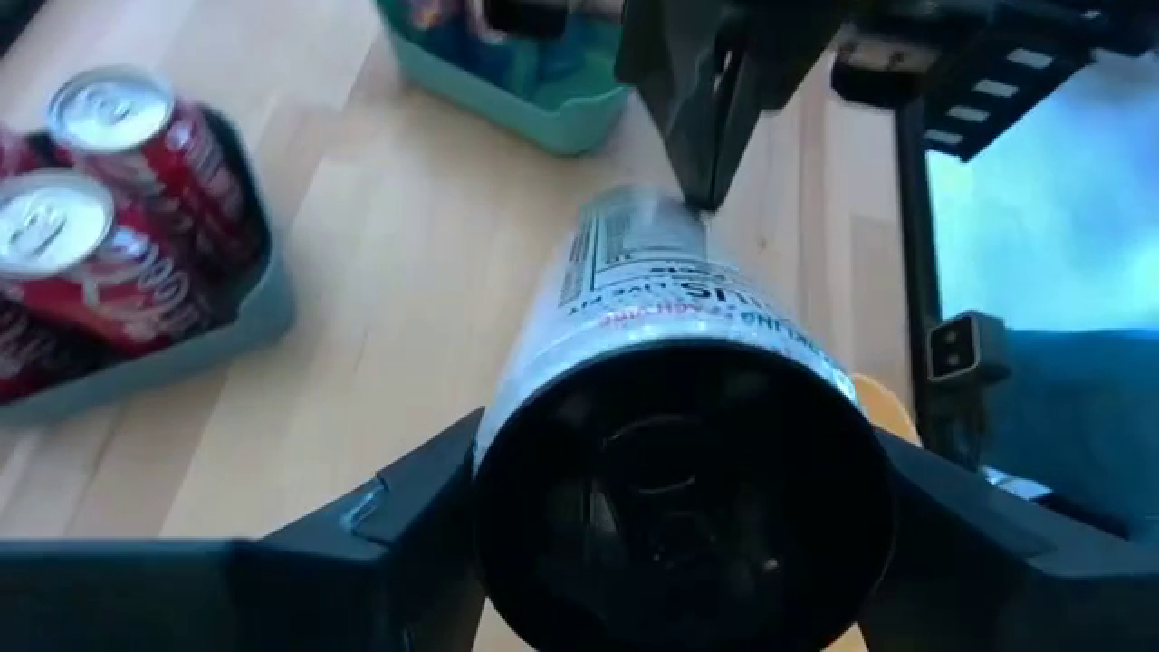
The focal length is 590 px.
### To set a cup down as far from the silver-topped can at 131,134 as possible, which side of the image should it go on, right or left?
right

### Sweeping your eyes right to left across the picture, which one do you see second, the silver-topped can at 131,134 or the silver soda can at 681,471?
the silver-topped can

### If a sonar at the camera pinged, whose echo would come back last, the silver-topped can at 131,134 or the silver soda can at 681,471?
the silver-topped can

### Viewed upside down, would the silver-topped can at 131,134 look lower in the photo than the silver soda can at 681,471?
yes

